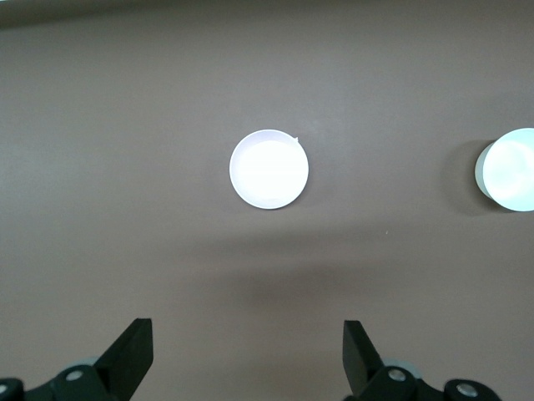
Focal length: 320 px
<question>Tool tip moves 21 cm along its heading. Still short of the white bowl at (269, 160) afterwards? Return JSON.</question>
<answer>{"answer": true}</answer>
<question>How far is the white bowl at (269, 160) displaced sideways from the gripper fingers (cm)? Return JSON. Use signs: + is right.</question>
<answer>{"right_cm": 1}</answer>
